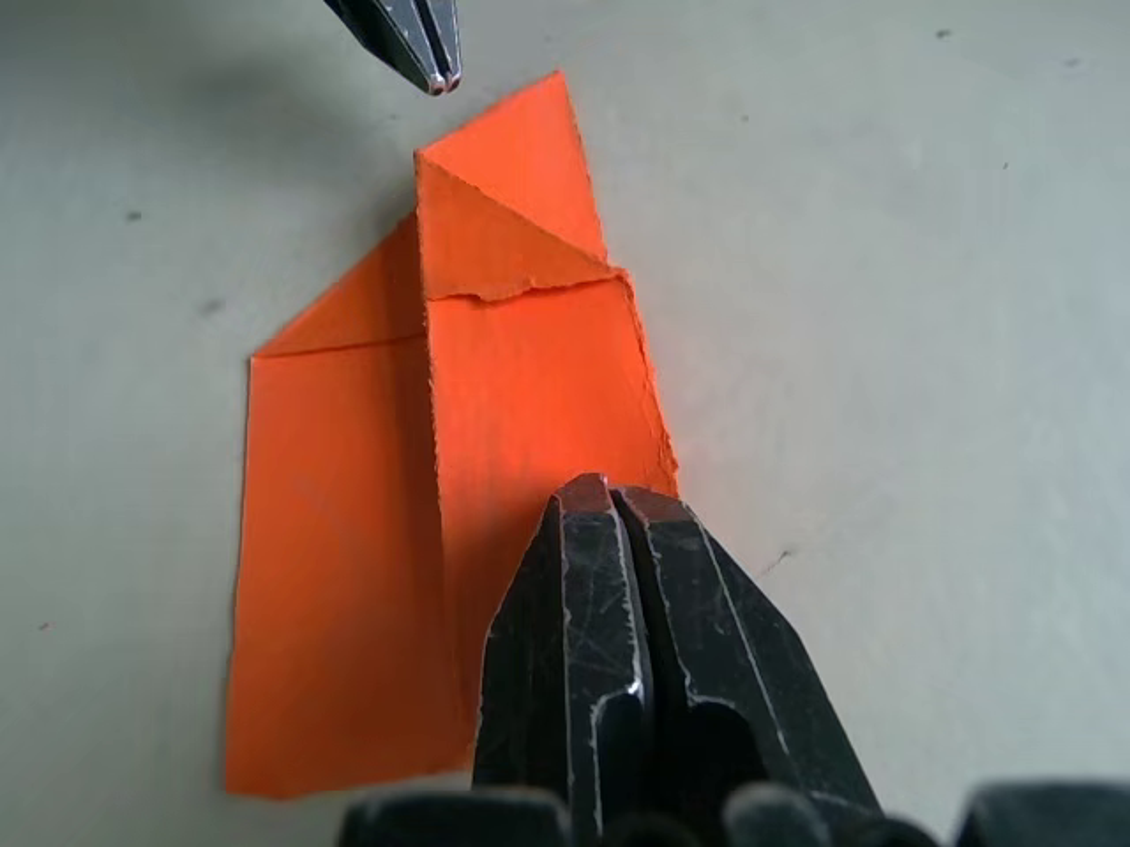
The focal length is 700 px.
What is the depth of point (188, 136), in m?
0.165
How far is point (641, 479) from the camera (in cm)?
11.4
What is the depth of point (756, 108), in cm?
16.0
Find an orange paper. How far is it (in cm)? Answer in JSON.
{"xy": [468, 374], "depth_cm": 12.1}
